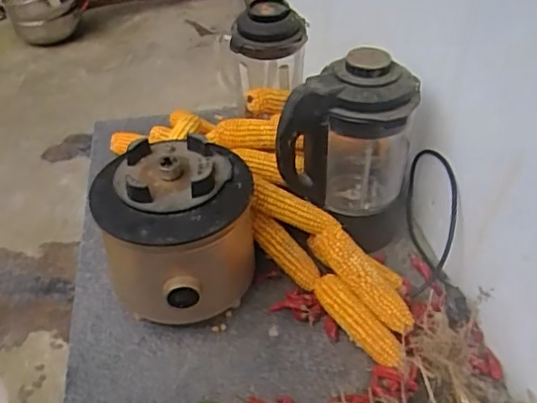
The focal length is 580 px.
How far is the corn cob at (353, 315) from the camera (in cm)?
77.7
